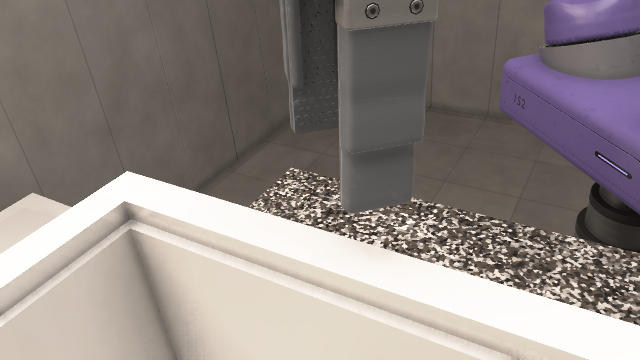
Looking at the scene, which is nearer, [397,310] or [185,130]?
[397,310]

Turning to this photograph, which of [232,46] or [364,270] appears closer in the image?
[364,270]

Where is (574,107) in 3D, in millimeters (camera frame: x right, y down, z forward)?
(353, -101, 719)

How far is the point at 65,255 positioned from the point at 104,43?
1649 millimetres

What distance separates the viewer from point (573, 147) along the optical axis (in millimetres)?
733

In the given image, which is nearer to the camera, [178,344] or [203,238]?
[203,238]

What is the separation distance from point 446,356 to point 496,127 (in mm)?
2487

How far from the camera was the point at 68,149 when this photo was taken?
1.679m

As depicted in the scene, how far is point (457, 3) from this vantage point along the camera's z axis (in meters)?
2.421

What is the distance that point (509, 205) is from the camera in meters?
2.006

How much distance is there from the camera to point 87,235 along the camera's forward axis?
256 millimetres

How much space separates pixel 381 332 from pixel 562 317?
6.7 cm

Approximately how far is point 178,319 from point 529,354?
0.195 m

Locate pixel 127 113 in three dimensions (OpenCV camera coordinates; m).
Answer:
(-0.688, -0.238, 1.852)

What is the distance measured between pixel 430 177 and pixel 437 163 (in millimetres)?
118

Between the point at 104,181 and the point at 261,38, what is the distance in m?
1.021

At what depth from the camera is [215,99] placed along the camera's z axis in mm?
2243

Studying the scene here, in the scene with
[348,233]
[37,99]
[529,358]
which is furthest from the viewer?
[37,99]

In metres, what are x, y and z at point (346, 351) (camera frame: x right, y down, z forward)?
(0.012, 0.076, 0.229)

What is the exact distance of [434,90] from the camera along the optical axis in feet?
8.895

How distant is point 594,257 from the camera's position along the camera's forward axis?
519 millimetres

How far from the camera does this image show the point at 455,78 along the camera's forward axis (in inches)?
103.06

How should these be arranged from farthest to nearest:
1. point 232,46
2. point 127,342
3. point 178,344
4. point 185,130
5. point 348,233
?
point 232,46
point 185,130
point 348,233
point 178,344
point 127,342
